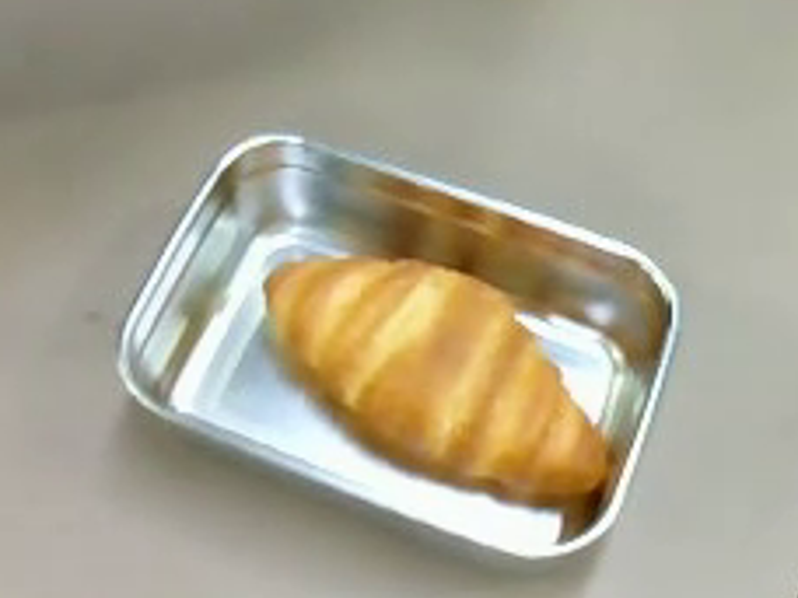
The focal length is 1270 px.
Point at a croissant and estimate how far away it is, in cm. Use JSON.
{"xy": [411, 351], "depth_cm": 45.9}
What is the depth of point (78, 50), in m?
0.576
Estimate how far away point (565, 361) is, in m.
0.506
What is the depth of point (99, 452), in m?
0.478
